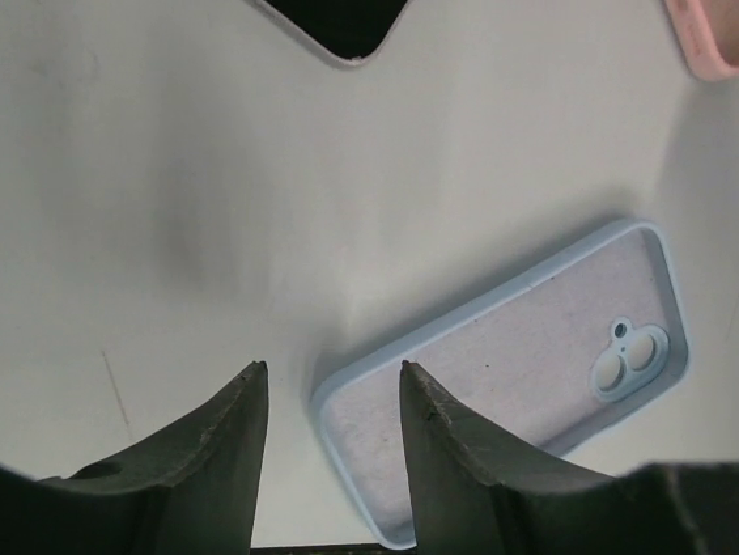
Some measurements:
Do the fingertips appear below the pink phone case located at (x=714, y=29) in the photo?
Yes
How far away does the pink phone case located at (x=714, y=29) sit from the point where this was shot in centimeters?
19.0 centimeters
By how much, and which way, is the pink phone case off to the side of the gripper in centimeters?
Right 14.3 centimeters
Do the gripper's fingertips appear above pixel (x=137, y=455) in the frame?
Yes
